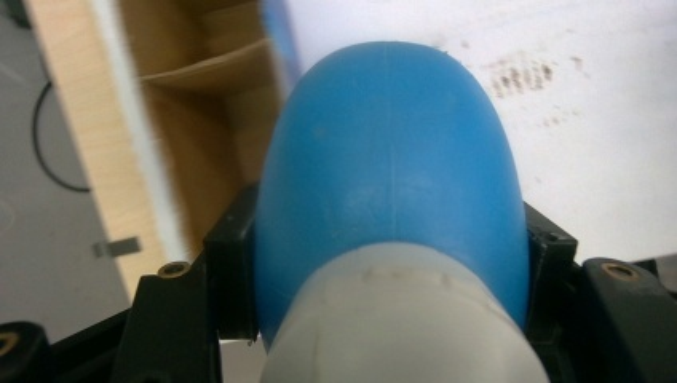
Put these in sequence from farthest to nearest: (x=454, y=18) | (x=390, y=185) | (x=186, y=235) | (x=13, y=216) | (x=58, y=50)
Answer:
(x=13, y=216) > (x=58, y=50) > (x=454, y=18) > (x=186, y=235) > (x=390, y=185)

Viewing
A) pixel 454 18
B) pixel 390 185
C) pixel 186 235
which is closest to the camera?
pixel 390 185

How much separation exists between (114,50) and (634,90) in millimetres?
597

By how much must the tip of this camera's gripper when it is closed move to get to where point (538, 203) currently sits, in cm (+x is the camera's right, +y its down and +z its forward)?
(22.4, 0.6, 28.9)

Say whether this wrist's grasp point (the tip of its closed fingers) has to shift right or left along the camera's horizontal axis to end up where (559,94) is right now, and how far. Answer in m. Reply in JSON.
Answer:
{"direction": "right", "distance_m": 0.237}

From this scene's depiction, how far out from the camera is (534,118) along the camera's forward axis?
389 millimetres

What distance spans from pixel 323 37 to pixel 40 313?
4.718 feet

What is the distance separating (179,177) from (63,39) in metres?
0.307

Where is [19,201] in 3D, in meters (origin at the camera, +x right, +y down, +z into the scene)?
(-1.058, 0.033, 1.141)

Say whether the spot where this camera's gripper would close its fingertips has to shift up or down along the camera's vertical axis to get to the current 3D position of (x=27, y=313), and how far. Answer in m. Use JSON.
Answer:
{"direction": "down", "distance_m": 0.418}

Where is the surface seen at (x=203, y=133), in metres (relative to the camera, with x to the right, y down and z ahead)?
(-0.126, -0.055, 0.323)

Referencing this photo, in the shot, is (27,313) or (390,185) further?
(27,313)

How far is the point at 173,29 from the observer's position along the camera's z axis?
0.320 metres

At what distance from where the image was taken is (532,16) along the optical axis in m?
0.373

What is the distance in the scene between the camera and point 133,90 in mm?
415

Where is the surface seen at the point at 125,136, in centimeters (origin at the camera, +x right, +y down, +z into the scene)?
(-26.8, -7.0, 43.3)

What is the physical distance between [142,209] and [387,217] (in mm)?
463

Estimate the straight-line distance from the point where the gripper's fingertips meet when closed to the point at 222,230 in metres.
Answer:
0.050

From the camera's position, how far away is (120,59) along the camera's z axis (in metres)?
0.409

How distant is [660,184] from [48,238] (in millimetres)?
1553

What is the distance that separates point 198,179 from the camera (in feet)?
0.969

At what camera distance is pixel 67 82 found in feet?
1.384

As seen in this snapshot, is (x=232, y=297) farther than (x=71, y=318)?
No

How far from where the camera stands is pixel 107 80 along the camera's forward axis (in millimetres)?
418

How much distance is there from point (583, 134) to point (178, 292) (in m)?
0.455

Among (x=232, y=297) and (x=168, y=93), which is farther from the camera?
(x=168, y=93)

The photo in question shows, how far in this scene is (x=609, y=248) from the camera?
0.407m
